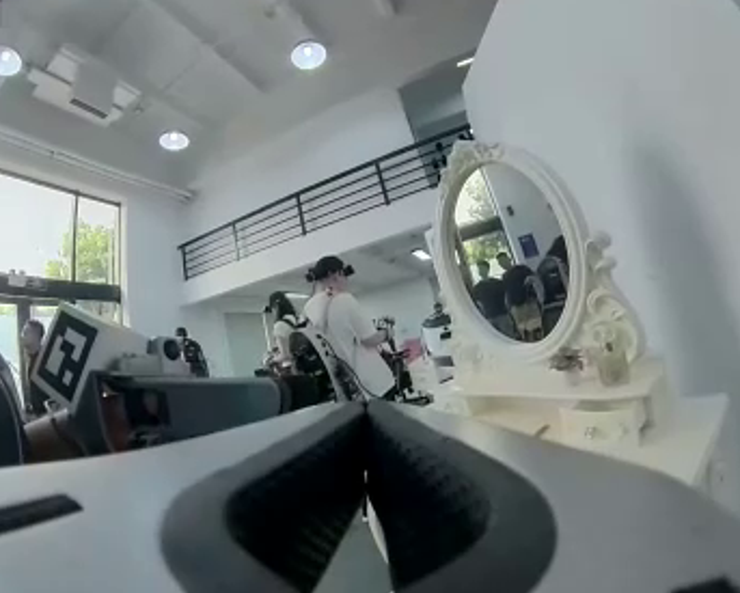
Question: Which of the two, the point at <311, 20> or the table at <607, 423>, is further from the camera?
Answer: the point at <311, 20>

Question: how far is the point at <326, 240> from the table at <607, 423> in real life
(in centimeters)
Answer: 461.6 centimeters

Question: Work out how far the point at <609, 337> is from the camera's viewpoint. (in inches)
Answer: 26.3 inches

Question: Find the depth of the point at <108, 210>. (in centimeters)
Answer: 473.5 centimeters

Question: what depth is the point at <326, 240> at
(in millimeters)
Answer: 4882 millimeters

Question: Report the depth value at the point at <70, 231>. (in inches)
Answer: 160.9 inches

